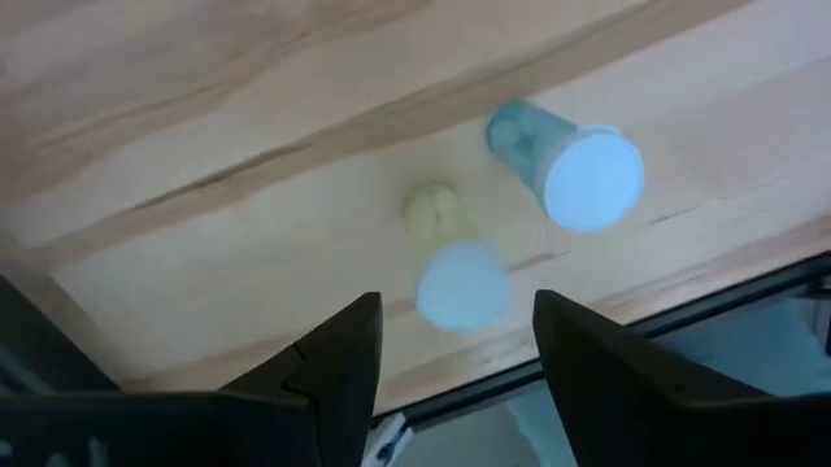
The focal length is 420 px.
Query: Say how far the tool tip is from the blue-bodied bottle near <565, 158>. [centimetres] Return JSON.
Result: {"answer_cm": 4.6}
